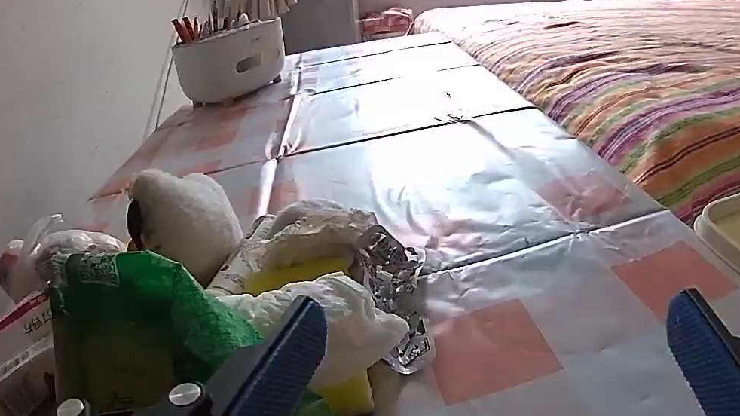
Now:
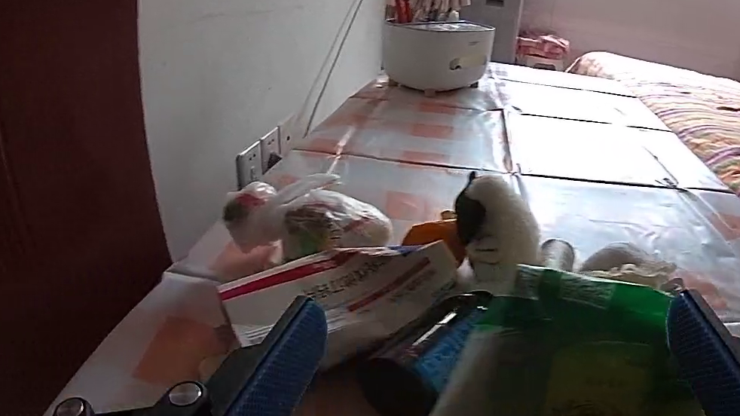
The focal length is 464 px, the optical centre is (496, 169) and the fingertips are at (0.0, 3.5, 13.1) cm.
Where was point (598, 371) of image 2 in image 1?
[121, 358]
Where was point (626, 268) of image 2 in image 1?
[284, 230]
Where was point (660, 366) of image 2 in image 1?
[175, 345]
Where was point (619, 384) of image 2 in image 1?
[141, 372]
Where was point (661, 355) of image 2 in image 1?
[170, 331]
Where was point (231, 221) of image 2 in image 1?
[1, 282]
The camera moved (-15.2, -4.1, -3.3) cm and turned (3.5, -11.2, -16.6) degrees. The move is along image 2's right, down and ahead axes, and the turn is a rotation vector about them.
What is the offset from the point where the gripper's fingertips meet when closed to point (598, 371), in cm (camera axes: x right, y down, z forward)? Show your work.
Same point in image 1: (121, 358)
Lens distortion: too large to triangulate
Depth by eye ≈ 15.9 cm
Right of the camera ≈ 3.8 cm
Down from the camera ≈ 7.5 cm
Offset = (right, down, depth) - fingertips = (3.8, 7.5, 15.9) - (0.0, 3.5, 13.1) = (3.8, 4.0, 2.8) cm
If I closed now, would that point be between the fingertips? no
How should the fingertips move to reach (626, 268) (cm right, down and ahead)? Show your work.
Same point in image 1: (284, 230)
Lens distortion: too large to triangulate
Depth by eye ≈ 27.6 cm
Right of the camera ≈ 8.1 cm
Down from the camera ≈ 6.2 cm
Offset = (right, down, depth) - fingertips = (8.1, 6.2, 27.6) - (0.0, 3.5, 13.1) = (8.1, 2.7, 14.5) cm
If I closed now, would that point be between the fingertips? no
